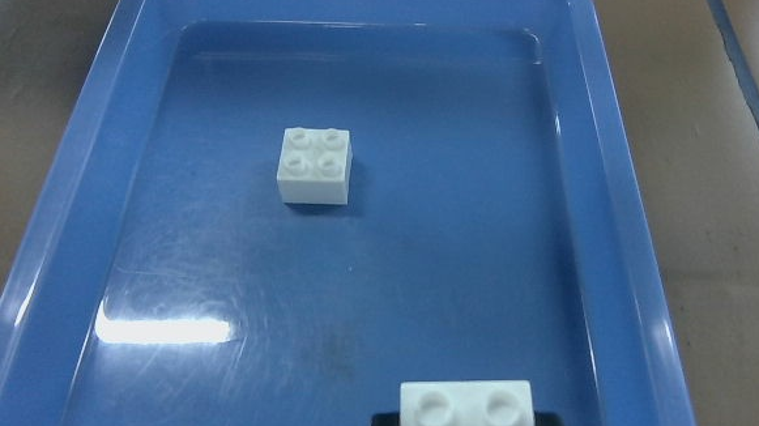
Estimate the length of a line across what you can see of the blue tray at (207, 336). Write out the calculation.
True span ≈ 26.0 cm
Edges: (17, 260), (646, 227)
Span in the image = √((646 − 17)² + (260 − 227)²) = 630 px
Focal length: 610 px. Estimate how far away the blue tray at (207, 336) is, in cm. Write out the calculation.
Distance = focal length × true span ÷ span in the image = 610 × 26.0 ÷ 630 = 25.2 cm
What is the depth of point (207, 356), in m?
0.258
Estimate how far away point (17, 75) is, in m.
0.344
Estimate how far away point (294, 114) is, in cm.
33.3
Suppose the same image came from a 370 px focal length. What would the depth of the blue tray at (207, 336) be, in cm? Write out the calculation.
Distance = focal length × true span ÷ span in the image = 370 × 26.0 ÷ 630 = 15.3 cm
